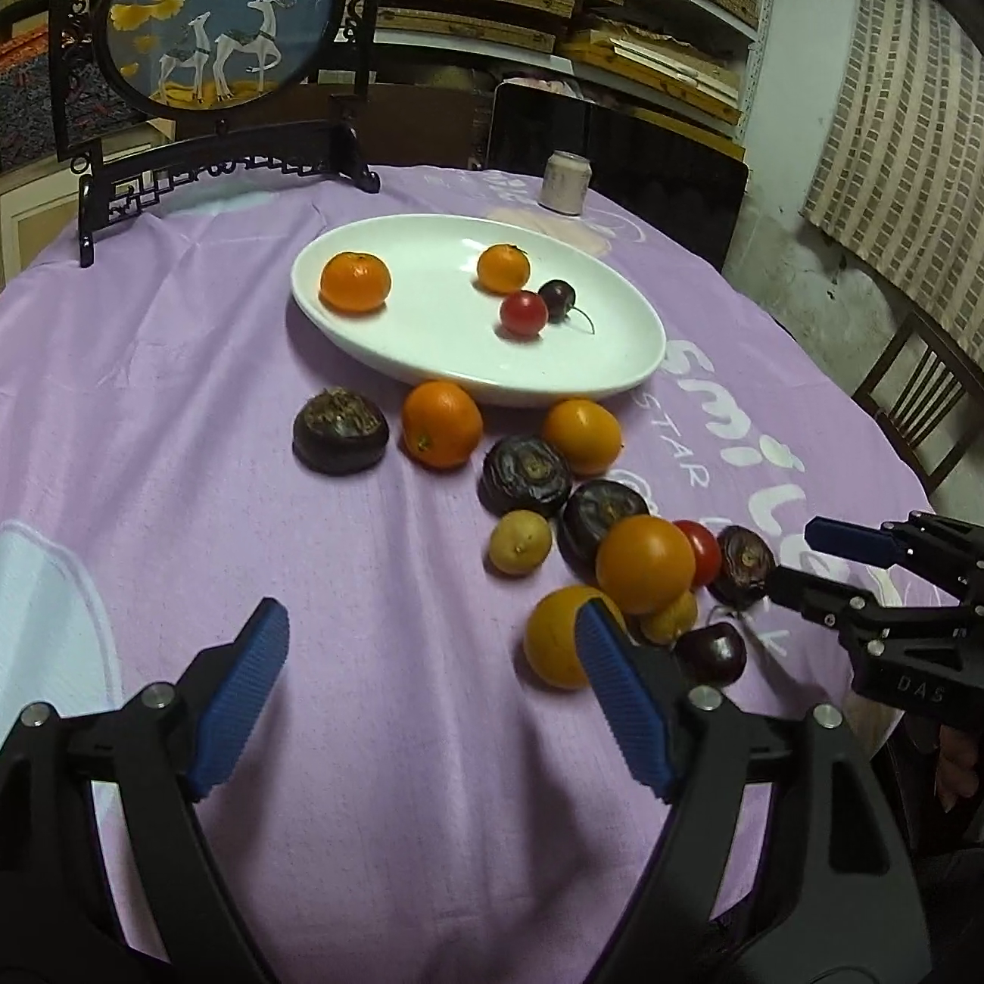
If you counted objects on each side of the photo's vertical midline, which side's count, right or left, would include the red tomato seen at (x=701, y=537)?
right
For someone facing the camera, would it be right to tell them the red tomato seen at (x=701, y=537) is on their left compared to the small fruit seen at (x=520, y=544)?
yes
